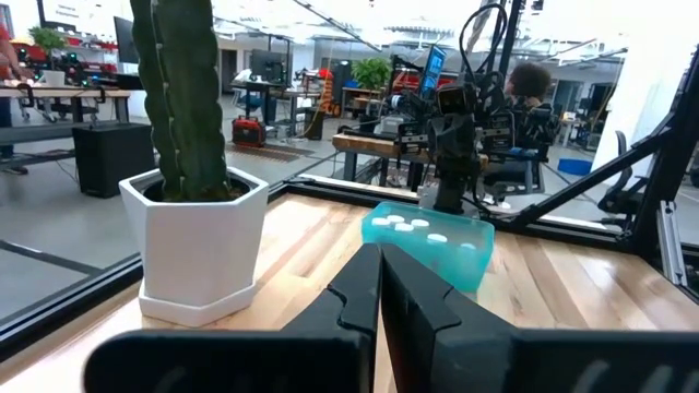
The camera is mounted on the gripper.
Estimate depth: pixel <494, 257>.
About 60.4 centimeters
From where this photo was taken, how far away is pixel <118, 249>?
About 215.4 centimeters
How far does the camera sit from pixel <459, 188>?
About 73.9 centimeters
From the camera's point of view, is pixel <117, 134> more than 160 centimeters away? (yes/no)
Yes
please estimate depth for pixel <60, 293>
About 36.9 centimeters
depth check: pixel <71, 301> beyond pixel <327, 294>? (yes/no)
Yes
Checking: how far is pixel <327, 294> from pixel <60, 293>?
About 43.0 centimeters
